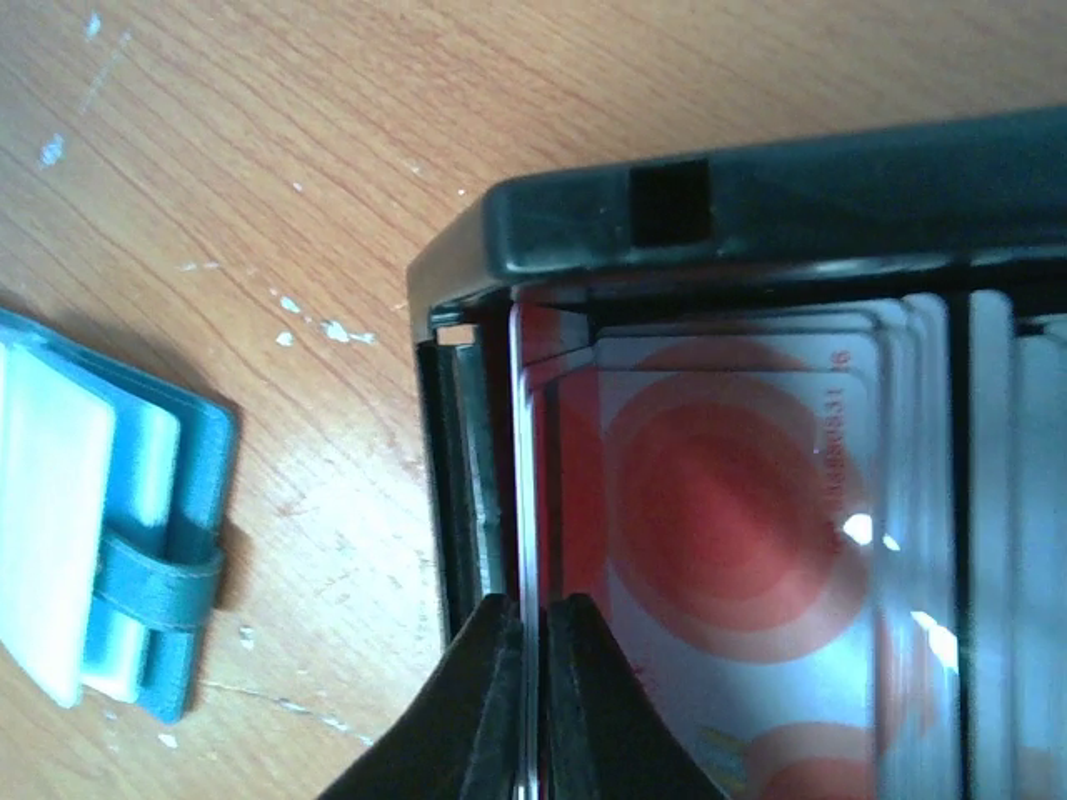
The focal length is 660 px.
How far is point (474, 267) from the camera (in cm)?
6.7
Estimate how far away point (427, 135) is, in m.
0.148
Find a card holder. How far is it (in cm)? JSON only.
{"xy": [127, 582], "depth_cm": 17.8}
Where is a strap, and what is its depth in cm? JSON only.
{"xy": [164, 595], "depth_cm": 17.7}
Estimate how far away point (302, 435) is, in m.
0.172
